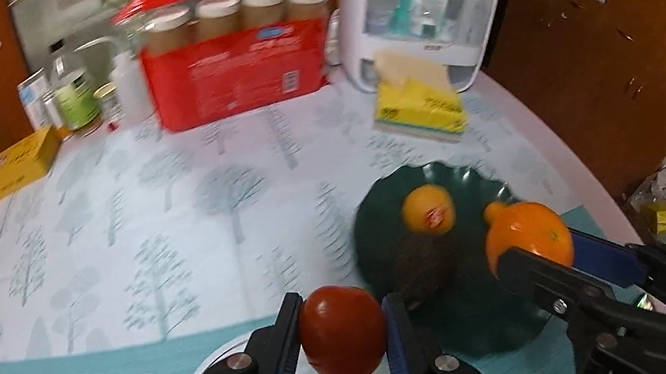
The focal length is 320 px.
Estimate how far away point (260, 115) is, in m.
0.46
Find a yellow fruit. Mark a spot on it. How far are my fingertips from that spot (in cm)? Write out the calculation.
Where the fingertips would meet: at (337, 305), depth ≈ 13.1 cm
Yellow fruit: at (429, 210), depth ≈ 29.7 cm
Ahead = object depth - fingertip depth = 29.7 - 13.1 = 16.6 cm
Right of the fingertips ≈ 8.9 cm
Down from the fingertips ≈ -4.7 cm
Distance = √(ahead² + right² + down²) = √(16.6² + 8.9² + (-4.7)²) = 19.4 cm
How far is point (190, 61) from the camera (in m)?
0.34
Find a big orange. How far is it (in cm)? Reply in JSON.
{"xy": [529, 226], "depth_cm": 11.4}
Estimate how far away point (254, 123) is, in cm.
44.6
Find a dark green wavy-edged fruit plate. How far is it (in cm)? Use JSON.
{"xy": [474, 319], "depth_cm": 27.4}
